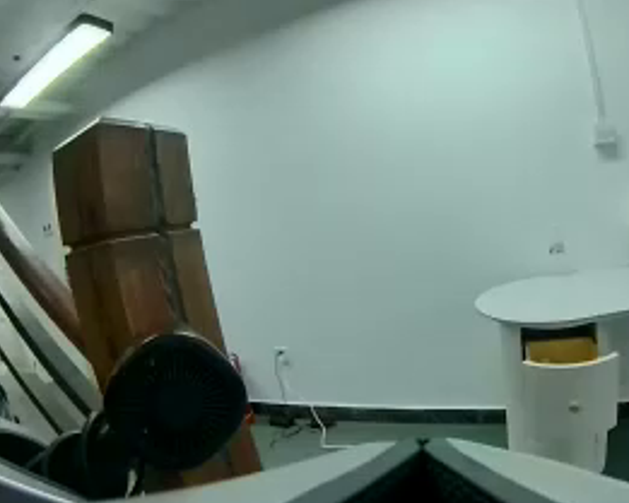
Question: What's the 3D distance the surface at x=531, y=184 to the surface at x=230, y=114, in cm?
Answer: Approximately 160.6 cm

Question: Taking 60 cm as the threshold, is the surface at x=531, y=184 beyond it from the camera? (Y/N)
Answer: Y

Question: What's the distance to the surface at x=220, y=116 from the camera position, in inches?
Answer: Approximately 81.5 in

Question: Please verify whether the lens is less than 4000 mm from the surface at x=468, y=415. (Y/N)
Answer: Y

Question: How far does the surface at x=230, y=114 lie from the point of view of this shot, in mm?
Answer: Approximately 2034 mm

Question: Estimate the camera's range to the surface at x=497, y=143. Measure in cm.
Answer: Approximately 136.5 cm

